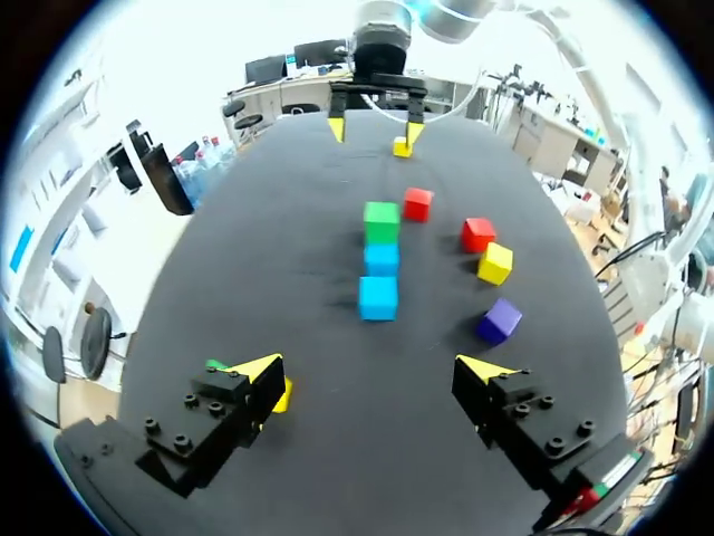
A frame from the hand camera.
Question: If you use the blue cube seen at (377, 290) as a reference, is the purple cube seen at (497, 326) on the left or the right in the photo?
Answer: right

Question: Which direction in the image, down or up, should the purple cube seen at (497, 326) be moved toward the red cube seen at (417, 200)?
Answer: up

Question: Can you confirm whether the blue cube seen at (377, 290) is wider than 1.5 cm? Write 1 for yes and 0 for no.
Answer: 1

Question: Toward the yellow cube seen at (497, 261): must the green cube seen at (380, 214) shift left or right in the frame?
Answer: right

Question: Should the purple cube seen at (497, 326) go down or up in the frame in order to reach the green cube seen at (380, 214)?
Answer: up

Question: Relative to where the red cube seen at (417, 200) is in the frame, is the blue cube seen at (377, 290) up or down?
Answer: down

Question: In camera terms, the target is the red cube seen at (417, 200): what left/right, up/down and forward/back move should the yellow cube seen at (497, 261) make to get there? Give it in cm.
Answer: left 7.4 / up 7.9 / forward 5.8

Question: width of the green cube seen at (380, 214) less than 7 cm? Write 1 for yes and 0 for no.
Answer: 1

